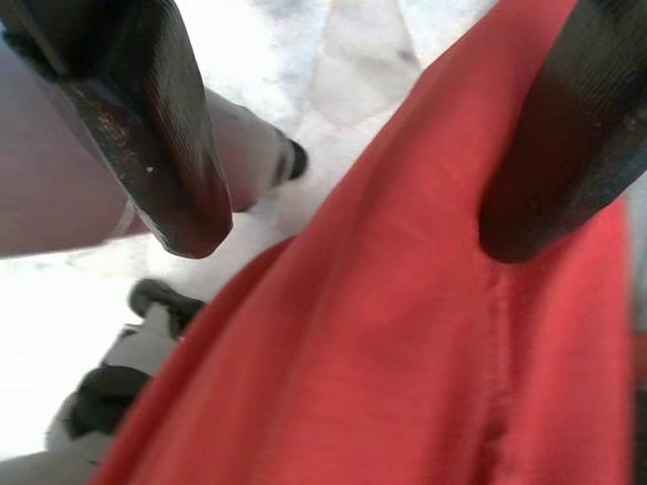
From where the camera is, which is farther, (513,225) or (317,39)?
(317,39)

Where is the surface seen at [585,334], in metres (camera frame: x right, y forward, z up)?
(0.063, 0.097, -0.021)

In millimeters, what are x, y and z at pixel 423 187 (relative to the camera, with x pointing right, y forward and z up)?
(20, 82, 12)

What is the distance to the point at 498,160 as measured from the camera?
0.276 ft

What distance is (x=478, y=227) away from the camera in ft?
0.28

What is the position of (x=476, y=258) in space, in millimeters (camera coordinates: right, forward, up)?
(33, 87, -2)

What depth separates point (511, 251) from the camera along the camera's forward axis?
0.275 feet

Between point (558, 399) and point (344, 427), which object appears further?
point (558, 399)

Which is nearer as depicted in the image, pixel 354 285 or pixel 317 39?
pixel 354 285

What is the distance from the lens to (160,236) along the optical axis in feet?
0.28

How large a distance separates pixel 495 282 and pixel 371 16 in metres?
0.65

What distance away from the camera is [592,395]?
0.306 feet

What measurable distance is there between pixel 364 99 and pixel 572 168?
24.37 inches

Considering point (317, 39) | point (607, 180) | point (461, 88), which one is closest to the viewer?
point (607, 180)

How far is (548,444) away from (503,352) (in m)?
0.02

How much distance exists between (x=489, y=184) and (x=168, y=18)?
67mm

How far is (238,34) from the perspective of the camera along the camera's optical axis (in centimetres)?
61.8

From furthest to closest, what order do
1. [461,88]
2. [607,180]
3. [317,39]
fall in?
[317,39] → [461,88] → [607,180]

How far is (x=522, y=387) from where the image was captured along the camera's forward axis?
9.1 cm

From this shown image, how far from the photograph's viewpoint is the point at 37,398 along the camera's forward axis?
0.68 m

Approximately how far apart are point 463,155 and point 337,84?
23.73 inches

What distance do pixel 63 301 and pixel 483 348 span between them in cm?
74.6

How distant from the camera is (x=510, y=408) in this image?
0.09 meters
